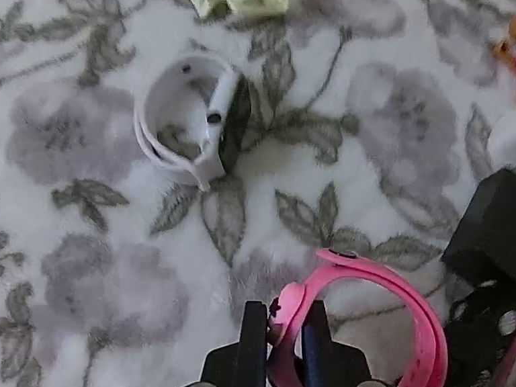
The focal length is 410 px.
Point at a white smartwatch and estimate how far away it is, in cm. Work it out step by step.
Pixel: (226, 117)
Opposite edges: (157, 166), (239, 72)
Size in pixels = sqrt((239 - 157)**2 + (166 - 72)**2) = 125 px
True size ~ 5.0 cm
Depth = focal length * true size / size in pixels = 410 * 5.0 / 125 = 16.4 cm
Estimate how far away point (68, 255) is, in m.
0.16
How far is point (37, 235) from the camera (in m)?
0.16
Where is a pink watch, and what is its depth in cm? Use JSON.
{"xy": [427, 369], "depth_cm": 11.9}
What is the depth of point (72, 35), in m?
0.19
